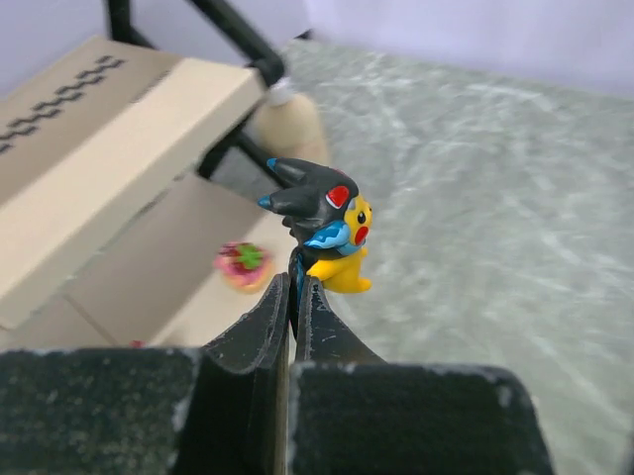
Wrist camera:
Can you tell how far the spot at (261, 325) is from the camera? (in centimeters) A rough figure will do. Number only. 10
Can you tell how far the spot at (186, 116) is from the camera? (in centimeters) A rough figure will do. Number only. 27
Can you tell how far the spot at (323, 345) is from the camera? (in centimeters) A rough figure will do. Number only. 8
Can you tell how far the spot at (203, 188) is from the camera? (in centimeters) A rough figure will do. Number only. 54
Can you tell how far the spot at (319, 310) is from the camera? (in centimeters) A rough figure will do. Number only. 11
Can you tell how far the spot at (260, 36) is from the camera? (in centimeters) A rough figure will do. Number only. 30
